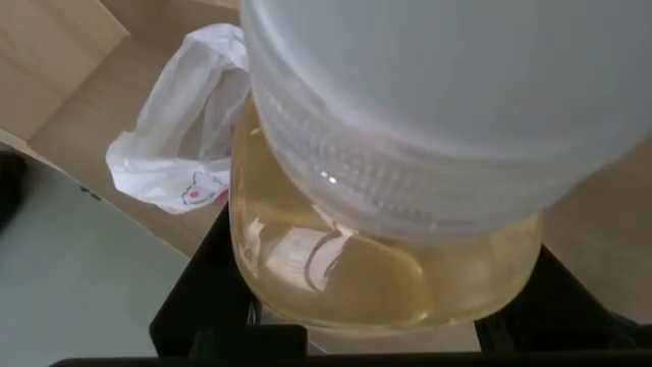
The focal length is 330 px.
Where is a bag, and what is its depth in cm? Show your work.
Pixel: (196, 88)
Edges: (159, 206), (198, 30)
Size in the image = √((198 − 159)² + (206 − 30)²) = 180 px
Actual size ≈ 29.6 cm
Depth = focal length × actual size ÷ size in the image = 330 × 29.6 ÷ 180 = 54.3 cm
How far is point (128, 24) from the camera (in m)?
0.76
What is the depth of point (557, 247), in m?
0.39
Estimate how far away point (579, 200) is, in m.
0.41
